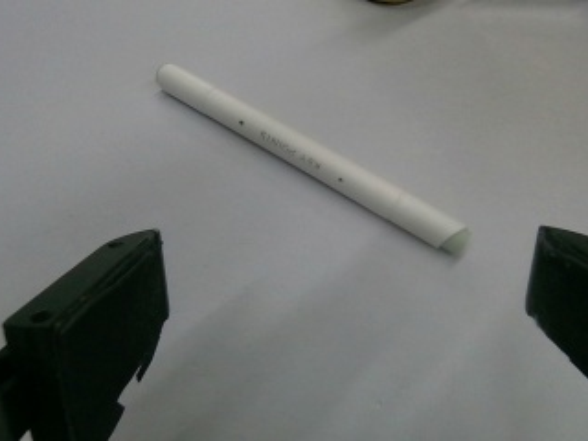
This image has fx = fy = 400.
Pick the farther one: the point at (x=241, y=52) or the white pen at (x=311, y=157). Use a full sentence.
Of the point at (x=241, y=52) and the white pen at (x=311, y=157), the more remote from the camera is the point at (x=241, y=52).

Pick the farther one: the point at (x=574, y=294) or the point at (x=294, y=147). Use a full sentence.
Of the point at (x=574, y=294) and the point at (x=294, y=147), the more remote from the camera is the point at (x=294, y=147).

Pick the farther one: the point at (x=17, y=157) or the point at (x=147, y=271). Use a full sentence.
Of the point at (x=17, y=157) and the point at (x=147, y=271), the more remote from the camera is the point at (x=17, y=157).

